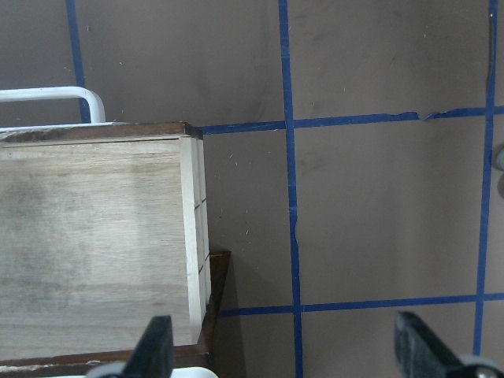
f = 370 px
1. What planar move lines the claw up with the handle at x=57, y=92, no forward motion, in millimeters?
Left by 168 mm, then up by 121 mm.
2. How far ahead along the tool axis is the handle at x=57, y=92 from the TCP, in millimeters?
138 mm.
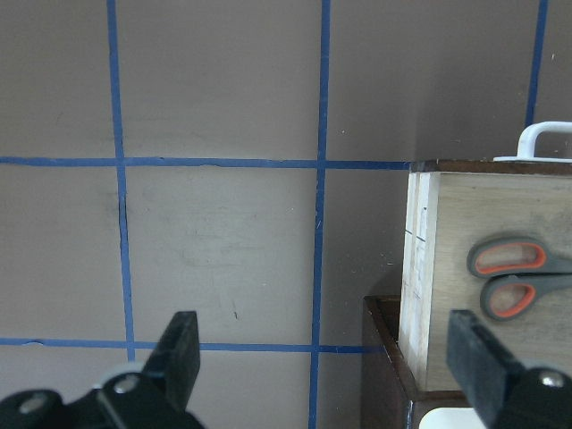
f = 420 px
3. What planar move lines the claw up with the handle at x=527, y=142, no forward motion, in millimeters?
Right by 224 mm, then up by 54 mm.
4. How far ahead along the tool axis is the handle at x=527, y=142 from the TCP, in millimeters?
293 mm.
